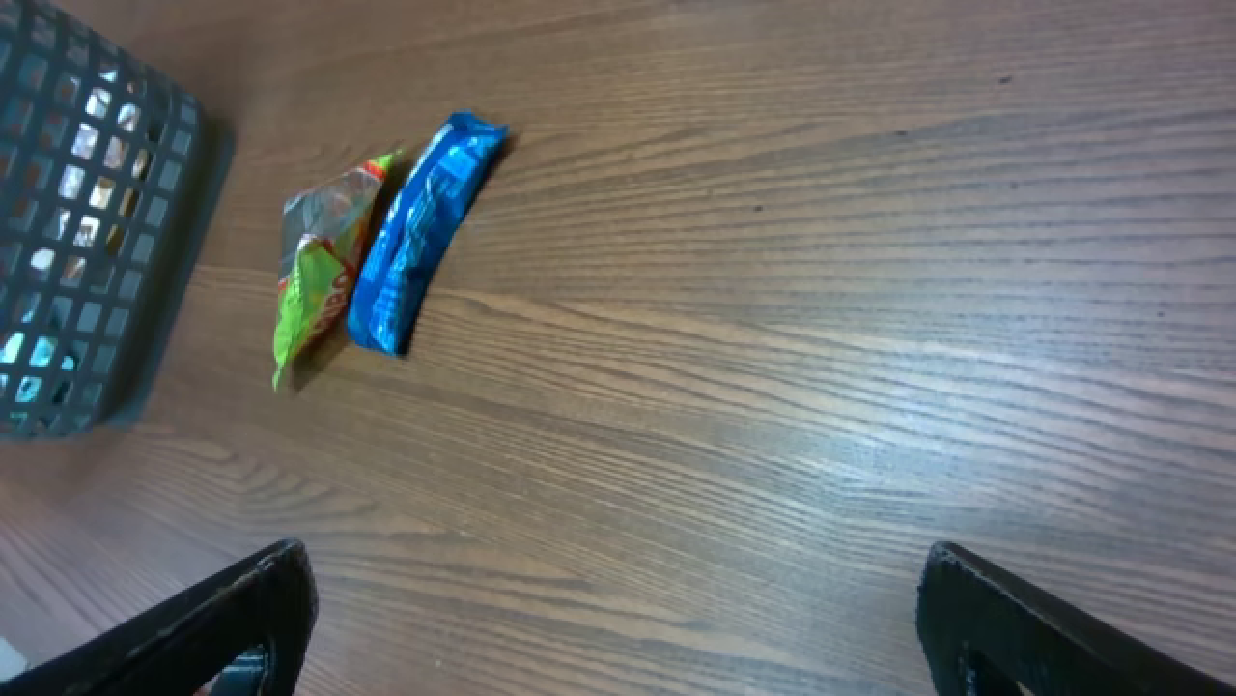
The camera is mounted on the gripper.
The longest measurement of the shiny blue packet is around 7.4 in.
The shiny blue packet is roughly 1.9 in across.
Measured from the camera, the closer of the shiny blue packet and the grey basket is the shiny blue packet.
